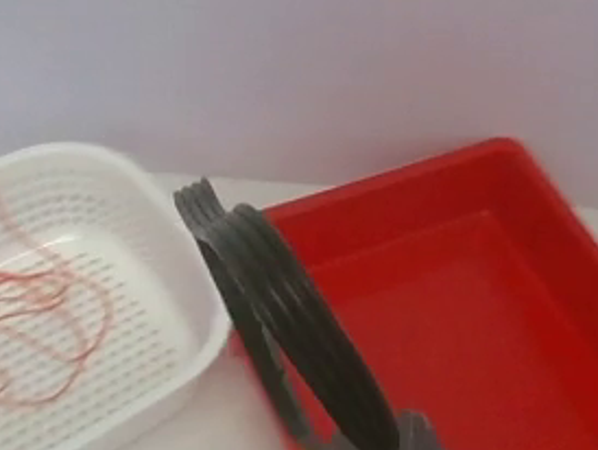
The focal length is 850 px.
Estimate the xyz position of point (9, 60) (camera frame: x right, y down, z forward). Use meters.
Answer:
(-0.222, -0.125, 0.708)

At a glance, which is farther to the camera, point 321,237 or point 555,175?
point 555,175

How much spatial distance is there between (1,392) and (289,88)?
322 millimetres

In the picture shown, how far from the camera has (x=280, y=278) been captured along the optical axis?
0.112 meters

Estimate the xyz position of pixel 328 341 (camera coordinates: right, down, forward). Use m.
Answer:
(0.004, 0.015, 0.112)

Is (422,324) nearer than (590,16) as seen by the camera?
No

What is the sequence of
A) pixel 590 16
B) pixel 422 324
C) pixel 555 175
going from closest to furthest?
pixel 590 16
pixel 422 324
pixel 555 175

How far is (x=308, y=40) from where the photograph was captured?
0.674 metres

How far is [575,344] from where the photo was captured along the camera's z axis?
683 mm

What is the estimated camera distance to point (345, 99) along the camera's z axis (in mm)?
716

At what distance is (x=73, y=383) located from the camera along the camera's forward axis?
64.2cm

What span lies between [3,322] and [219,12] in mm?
286

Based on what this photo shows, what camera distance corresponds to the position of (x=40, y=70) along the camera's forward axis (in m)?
0.714

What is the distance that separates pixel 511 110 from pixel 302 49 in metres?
0.180

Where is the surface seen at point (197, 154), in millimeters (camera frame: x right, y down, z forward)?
(-87, -60, 772)

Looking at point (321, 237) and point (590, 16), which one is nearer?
point (590, 16)

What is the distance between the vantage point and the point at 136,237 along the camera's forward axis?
70.1 cm

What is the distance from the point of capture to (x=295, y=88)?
27.94 inches

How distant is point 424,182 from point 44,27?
31.5 cm

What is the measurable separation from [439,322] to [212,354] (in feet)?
0.701

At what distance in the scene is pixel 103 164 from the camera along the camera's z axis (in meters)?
0.684

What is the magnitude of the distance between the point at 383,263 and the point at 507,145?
146 mm

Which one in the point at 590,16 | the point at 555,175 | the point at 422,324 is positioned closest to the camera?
the point at 590,16
